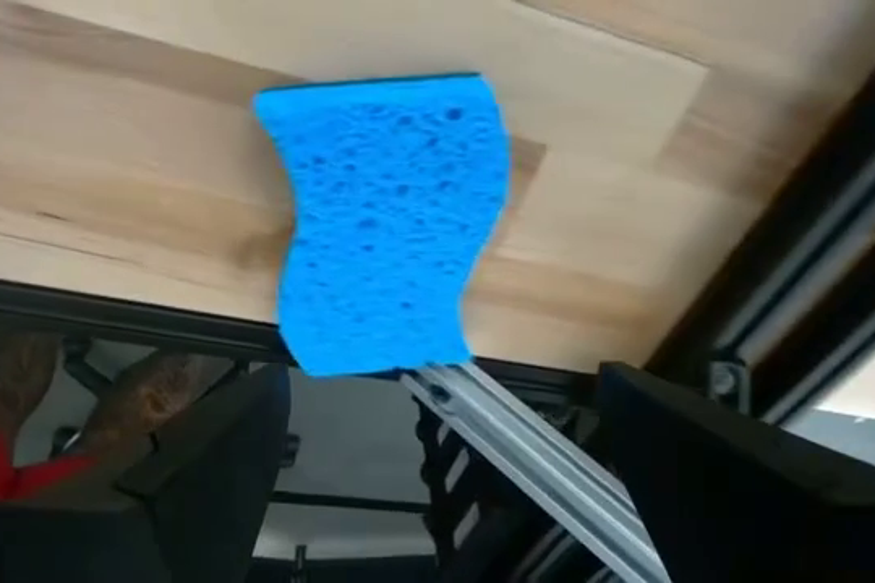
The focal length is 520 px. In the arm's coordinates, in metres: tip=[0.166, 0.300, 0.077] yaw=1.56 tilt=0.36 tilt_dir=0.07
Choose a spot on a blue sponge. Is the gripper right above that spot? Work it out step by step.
Blue sponge: pixel (379, 219)
Spot straight below the gripper: (429, 200)
Error right in the picture ≈ -0.015 m
Error up in the picture ≈ -0.007 m
Picture right, in the arm's axes = (cos(yaw), sin(yaw)) = (cos(1.56), sin(1.56)) = (0.011, 1.000)
Picture up, in the arm's axes = (-sin(yaw), cos(yaw)) = (-1.000, 0.011)
Move = error right × picture right + error up × picture up = -0.015 × (0.011, 1.000) + (-0.007) × (-1.000, 0.011) = (0.007, -0.015) m
New position = tip + move = (0.166, 0.300) + (0.007, -0.015) = (0.173, 0.285) m
Length of the move = √(0.007² + (-0.015)²) = 0.017 m
Lined up (within 0.02 m)? 0.017 < 0.02, so yes
